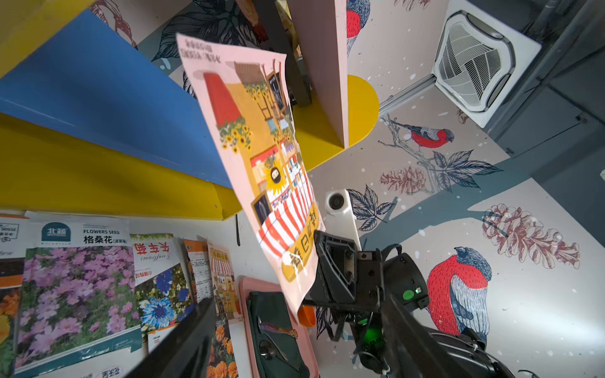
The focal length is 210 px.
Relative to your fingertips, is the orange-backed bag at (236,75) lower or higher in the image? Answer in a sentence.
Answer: The orange-backed bag at (236,75) is higher in the image.
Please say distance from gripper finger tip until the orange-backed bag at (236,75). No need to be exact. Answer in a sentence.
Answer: I'd put it at 12 cm.
